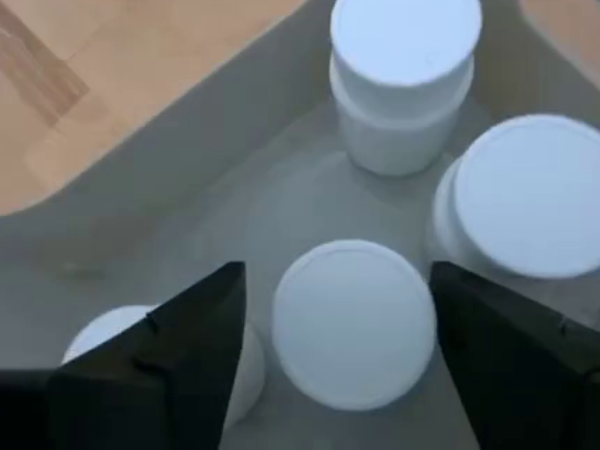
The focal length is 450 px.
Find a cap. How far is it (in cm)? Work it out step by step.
Location: (353, 326)
Opposite edges: (354, 241), (354, 408)
Size in the image = 408 - 241 = 167 px
Actual size ≈ 3.4 cm
Depth = focal length * actual size / size in the image = 450 * 3.4 / 167 = 9.2 cm
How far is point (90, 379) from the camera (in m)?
0.041
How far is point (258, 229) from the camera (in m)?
0.175
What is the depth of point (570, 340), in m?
0.066
